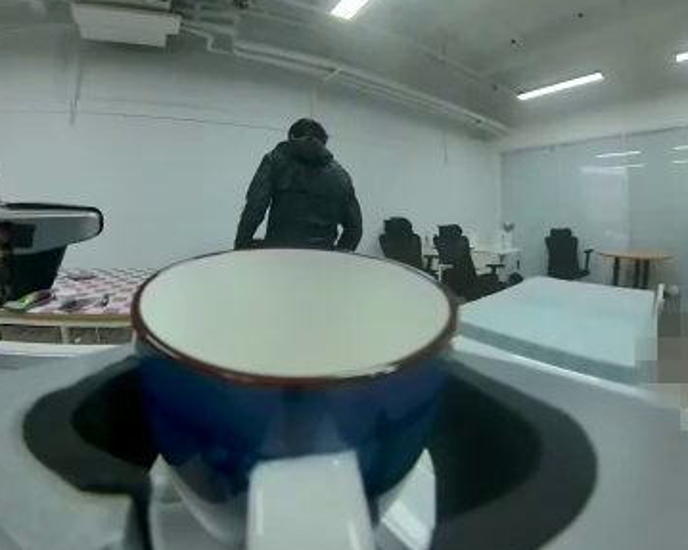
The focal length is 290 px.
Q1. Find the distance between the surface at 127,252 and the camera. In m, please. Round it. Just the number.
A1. 2.49

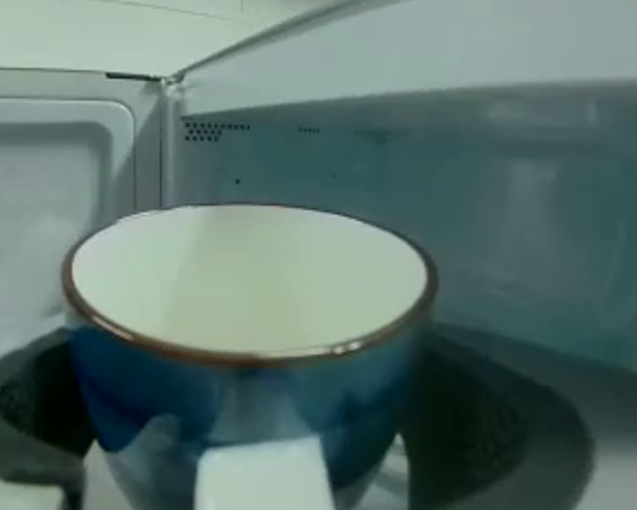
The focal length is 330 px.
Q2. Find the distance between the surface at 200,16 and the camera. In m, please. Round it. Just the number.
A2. 2.45

